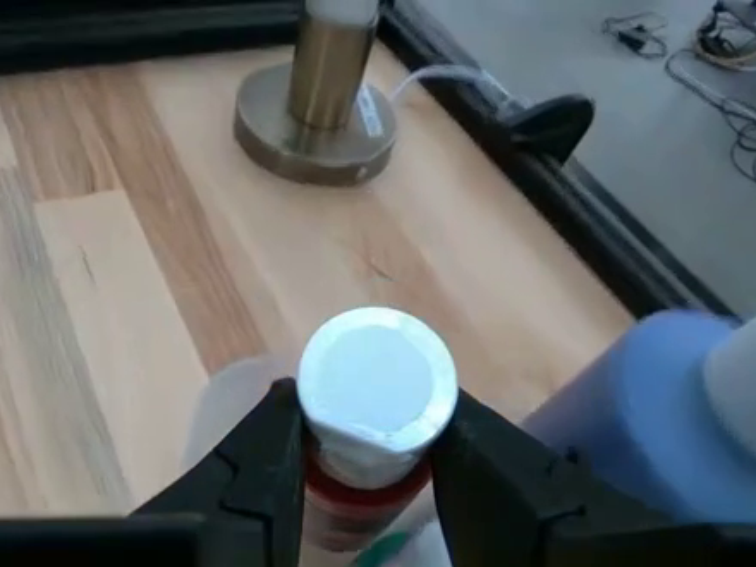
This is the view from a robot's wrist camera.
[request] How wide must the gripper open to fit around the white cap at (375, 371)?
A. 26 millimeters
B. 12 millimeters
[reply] A
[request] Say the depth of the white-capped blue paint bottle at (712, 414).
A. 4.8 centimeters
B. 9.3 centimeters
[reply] B
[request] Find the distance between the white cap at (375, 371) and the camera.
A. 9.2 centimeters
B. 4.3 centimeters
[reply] A
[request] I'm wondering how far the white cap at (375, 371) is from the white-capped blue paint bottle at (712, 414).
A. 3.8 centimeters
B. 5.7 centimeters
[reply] B
